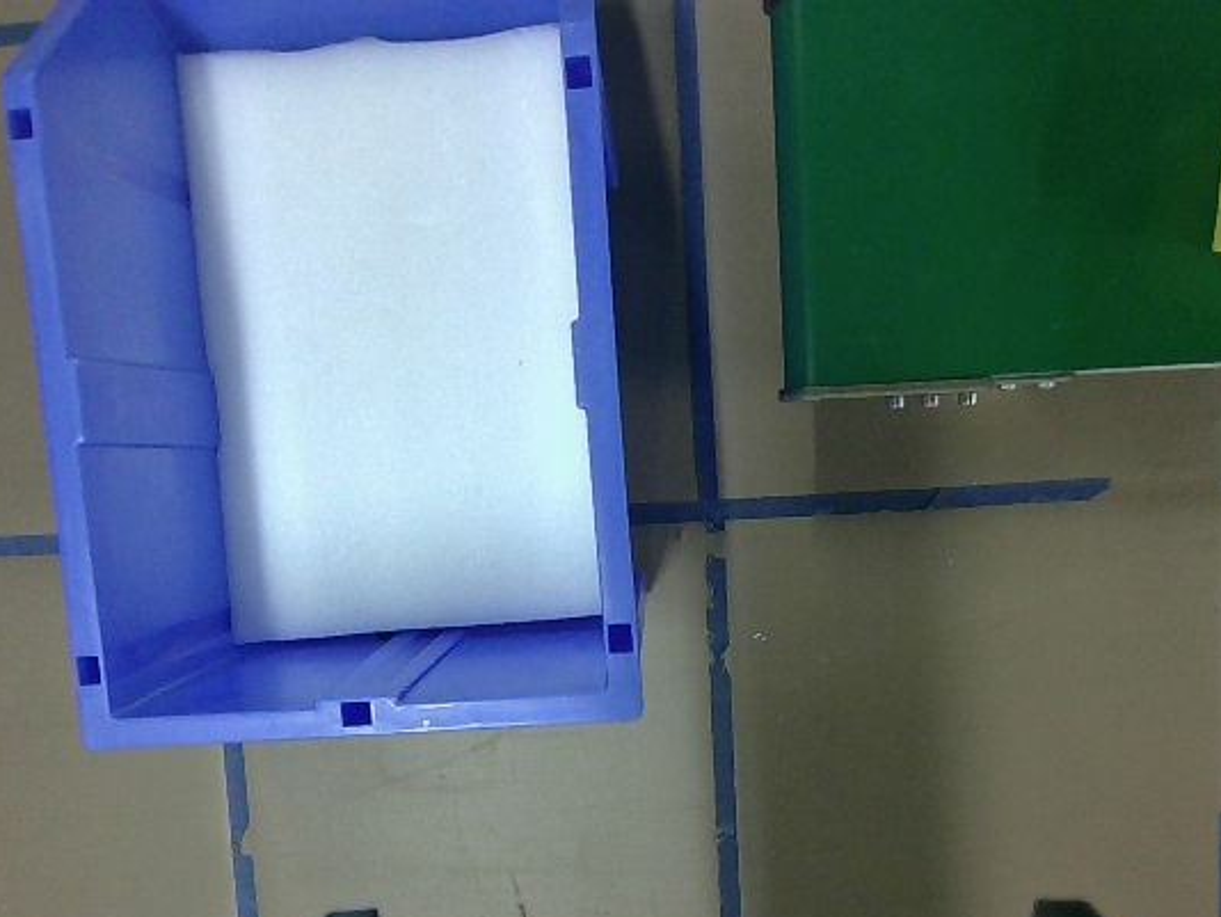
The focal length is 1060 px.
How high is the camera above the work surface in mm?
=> 499 millimeters
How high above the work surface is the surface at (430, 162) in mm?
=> 32 millimeters
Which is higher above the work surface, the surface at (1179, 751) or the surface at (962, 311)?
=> the surface at (962, 311)
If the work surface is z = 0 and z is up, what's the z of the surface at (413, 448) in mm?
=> 33 millimeters
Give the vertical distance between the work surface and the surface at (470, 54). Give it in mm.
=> 32 millimeters
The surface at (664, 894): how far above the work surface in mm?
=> 0 millimeters
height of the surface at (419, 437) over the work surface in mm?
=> 33 millimeters
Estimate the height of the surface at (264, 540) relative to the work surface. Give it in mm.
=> 35 millimeters
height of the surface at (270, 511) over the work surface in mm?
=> 35 millimeters
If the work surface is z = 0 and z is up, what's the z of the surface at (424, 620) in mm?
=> 35 millimeters
